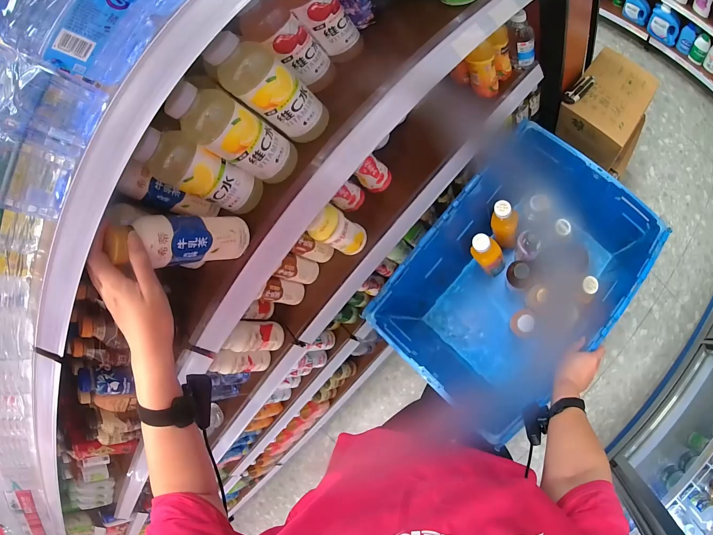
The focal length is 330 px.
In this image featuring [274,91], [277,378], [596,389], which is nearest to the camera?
[274,91]

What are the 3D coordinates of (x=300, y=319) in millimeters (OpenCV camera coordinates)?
(-133, 123, 767)

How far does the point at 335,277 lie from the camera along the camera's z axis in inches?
29.13

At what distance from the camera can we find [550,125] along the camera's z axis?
33.26 inches

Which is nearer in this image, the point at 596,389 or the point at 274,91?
the point at 274,91

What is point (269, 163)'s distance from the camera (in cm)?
39.0

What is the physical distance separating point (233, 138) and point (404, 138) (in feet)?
1.602

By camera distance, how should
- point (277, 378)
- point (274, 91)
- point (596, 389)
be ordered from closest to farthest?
point (274, 91)
point (277, 378)
point (596, 389)

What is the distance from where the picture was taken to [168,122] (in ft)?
1.003

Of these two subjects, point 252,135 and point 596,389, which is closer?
point 252,135

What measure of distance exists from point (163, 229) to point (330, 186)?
0.221 m

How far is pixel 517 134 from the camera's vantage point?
65.0 cm

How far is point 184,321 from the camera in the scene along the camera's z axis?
0.508m

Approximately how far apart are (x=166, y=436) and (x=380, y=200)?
668mm

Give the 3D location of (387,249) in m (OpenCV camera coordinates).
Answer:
(0.070, -0.039, 0.725)

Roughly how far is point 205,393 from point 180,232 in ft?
0.675

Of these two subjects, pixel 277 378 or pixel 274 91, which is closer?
pixel 274 91

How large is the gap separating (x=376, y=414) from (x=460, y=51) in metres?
1.513

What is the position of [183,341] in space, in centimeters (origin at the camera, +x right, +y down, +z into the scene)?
(-29.1, 11.8, 48.5)

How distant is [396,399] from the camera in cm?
141.3

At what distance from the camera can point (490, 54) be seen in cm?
52.4

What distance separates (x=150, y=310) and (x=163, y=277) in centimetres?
27.0

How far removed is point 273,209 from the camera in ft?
1.430
